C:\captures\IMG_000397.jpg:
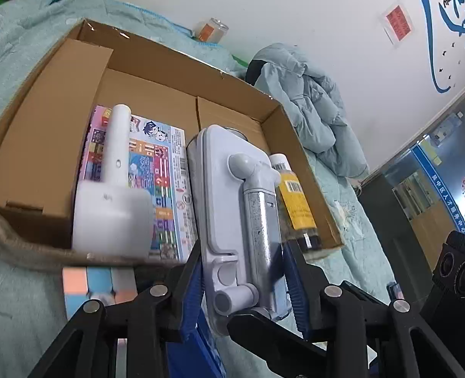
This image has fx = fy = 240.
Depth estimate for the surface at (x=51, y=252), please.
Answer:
It's 12.6 cm away.
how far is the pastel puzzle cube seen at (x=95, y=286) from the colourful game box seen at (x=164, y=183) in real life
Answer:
~14.9 cm
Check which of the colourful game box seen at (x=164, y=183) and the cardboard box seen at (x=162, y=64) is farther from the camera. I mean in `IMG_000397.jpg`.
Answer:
The cardboard box is farther.
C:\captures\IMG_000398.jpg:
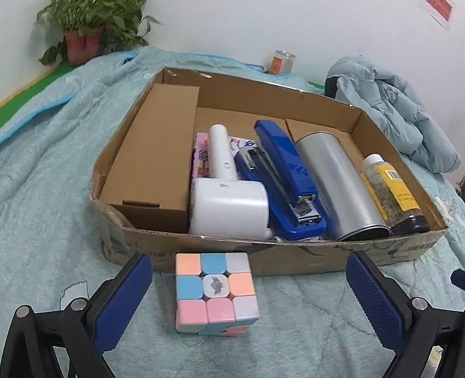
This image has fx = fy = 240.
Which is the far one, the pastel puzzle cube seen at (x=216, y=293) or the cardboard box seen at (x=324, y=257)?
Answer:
Looks like the cardboard box.
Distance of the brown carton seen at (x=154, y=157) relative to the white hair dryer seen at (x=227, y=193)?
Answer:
About 11.2 cm apart.
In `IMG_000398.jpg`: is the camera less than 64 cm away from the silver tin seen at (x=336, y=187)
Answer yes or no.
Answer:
yes
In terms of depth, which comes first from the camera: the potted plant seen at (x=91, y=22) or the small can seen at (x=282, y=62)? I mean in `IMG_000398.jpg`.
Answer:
The potted plant is closer.
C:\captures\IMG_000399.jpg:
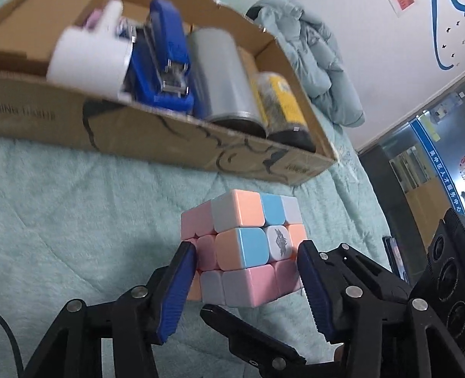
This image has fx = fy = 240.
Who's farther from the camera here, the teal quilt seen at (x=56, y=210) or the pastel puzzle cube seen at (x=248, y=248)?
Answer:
The teal quilt is deeper.
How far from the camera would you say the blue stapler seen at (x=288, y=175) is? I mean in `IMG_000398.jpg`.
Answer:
Roughly 23.0 cm.
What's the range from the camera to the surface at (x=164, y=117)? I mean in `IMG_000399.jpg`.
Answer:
That's 17.5 cm.
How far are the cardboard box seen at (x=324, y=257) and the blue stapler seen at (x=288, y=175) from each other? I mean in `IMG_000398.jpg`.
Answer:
It comes to 9.5 cm.
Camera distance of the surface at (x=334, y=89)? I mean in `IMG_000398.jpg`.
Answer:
The depth is 64.2 cm.
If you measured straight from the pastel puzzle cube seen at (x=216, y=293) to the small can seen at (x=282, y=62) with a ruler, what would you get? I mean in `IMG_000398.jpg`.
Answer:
Roughly 88.3 cm in a straight line.
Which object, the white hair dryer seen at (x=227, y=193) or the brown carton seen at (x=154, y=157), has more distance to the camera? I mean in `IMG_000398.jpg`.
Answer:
The brown carton lies farther out.
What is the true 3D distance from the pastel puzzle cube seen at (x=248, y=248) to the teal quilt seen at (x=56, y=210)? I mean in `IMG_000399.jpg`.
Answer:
About 15.5 cm.
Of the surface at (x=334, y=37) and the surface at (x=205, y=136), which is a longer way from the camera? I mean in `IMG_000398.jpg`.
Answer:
the surface at (x=334, y=37)
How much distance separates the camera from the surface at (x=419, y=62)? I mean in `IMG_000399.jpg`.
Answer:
I'd say 121.6 cm.
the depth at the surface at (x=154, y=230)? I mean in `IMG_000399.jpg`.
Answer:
The depth is 20.1 cm.
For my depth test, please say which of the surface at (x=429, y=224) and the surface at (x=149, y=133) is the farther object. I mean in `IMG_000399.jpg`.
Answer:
the surface at (x=429, y=224)
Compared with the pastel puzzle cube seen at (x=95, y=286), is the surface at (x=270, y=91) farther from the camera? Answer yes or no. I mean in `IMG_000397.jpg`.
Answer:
yes
